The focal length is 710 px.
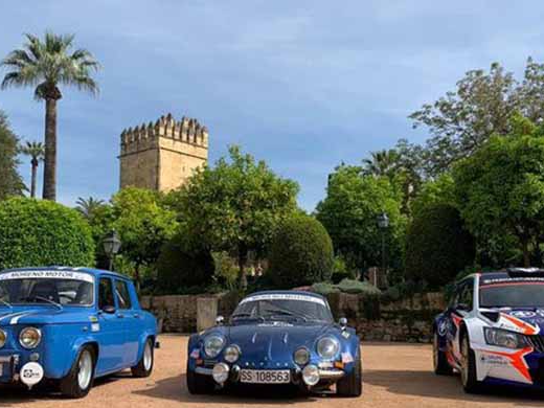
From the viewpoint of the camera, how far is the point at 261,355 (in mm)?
7505

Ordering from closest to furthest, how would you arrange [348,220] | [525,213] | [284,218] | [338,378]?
[338,378], [525,213], [284,218], [348,220]

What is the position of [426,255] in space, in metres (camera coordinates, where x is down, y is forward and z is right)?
(1.56, 21.42, 4.64)

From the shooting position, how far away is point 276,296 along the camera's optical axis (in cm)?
947

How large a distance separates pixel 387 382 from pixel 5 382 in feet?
16.6

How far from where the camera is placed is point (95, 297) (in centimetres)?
877

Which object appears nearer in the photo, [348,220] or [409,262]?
[409,262]

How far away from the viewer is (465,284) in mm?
10121

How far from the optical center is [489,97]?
35.0 metres

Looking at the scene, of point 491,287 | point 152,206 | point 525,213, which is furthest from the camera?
point 152,206

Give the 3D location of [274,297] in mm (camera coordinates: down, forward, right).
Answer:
(1239, 9453, 35)

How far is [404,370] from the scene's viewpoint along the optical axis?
11.8 meters

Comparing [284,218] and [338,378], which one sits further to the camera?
[284,218]

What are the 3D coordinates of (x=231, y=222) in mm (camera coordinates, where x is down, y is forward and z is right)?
(746, 29112, -1639)

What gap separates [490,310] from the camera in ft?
28.3

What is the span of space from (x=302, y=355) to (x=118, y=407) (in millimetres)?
1966

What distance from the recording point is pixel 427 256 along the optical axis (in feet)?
70.2

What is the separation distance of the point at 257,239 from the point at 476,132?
13.2 metres

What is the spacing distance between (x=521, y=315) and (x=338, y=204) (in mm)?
28263

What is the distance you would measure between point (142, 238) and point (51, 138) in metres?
12.1

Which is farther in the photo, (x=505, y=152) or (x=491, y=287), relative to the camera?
(x=505, y=152)

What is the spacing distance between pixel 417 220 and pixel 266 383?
15.7 m

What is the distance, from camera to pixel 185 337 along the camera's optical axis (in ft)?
77.8
